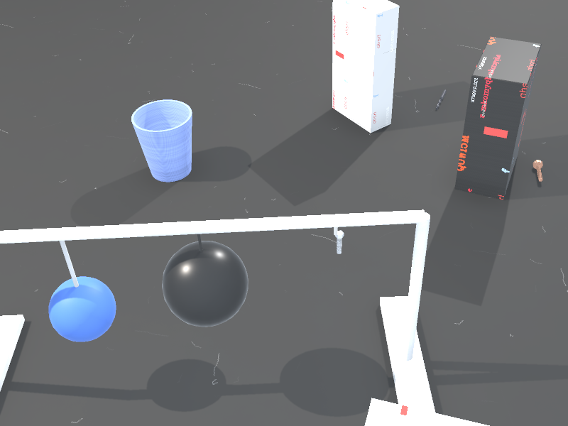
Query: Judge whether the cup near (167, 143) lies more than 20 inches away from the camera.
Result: yes
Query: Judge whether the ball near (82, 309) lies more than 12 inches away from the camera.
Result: yes
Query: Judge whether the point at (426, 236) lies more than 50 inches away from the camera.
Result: no
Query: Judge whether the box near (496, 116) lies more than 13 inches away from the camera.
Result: yes
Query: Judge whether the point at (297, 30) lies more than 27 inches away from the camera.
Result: yes
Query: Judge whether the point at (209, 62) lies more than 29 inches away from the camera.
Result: yes
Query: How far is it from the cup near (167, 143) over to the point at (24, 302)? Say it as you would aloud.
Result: ten inches
